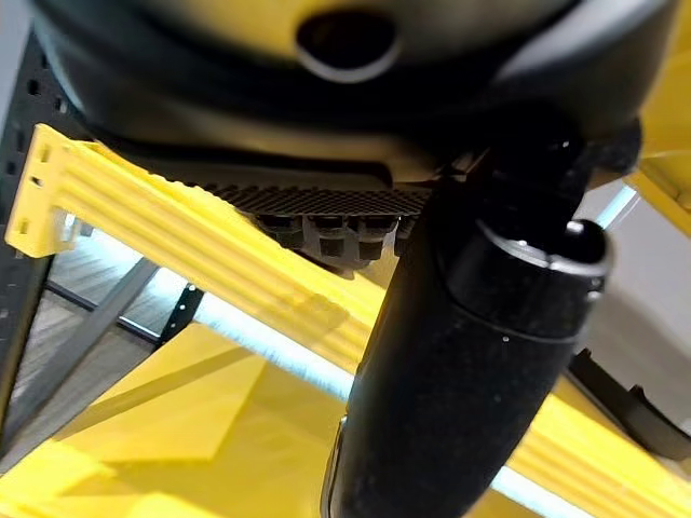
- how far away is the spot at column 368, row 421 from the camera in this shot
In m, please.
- 0.083 meters
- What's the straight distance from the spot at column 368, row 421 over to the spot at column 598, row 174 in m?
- 0.073 meters
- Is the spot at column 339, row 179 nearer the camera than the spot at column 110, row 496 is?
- yep
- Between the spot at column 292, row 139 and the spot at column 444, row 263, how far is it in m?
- 0.038 meters
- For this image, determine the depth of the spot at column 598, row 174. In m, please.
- 0.061 meters
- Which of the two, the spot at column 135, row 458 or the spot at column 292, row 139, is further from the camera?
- the spot at column 135, row 458
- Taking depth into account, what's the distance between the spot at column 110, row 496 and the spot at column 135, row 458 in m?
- 0.052 meters
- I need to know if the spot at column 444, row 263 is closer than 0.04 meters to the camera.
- nope
